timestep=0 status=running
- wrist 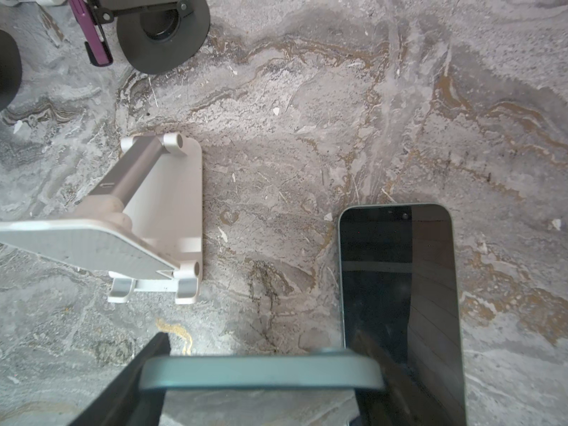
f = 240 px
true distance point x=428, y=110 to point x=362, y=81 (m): 0.050
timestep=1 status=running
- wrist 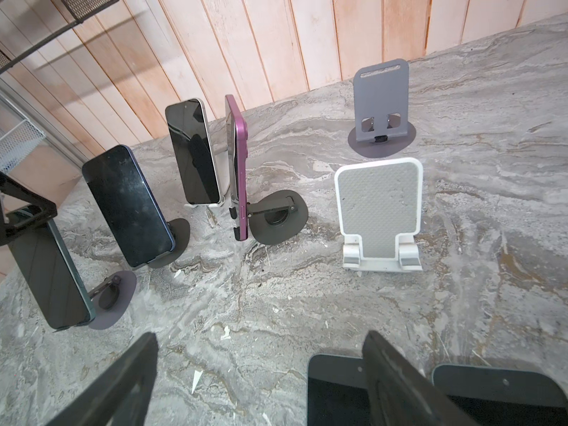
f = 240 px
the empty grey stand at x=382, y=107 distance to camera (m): 0.301
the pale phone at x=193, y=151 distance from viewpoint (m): 0.346
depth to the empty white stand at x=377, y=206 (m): 0.218
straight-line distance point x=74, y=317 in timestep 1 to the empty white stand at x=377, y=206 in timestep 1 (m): 0.364
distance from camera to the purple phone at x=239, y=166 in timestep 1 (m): 0.218
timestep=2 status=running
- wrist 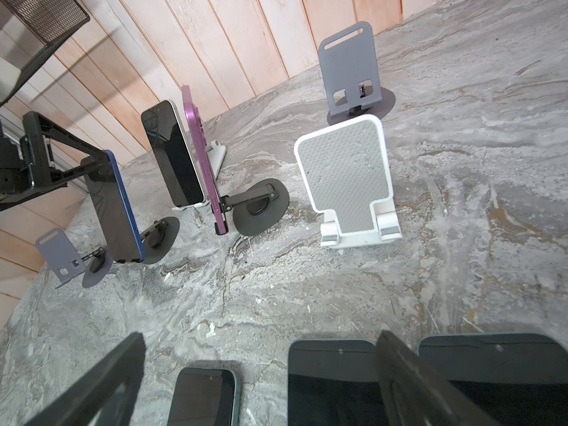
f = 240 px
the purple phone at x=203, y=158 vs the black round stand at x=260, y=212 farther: black round stand
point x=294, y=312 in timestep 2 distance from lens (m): 0.224
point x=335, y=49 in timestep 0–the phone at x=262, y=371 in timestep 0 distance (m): 0.205
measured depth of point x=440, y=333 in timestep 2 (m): 0.177
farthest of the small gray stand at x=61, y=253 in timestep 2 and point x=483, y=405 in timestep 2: small gray stand at x=61, y=253 in timestep 2
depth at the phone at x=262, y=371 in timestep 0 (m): 0.064
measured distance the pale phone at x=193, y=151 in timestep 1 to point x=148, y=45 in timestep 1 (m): 0.288
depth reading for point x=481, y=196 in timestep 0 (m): 0.176
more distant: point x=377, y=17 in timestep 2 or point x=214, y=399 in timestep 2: point x=377, y=17 in timestep 2
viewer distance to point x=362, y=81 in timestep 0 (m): 0.184
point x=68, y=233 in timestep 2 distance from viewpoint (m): 0.570
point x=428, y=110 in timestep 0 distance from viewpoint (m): 0.181
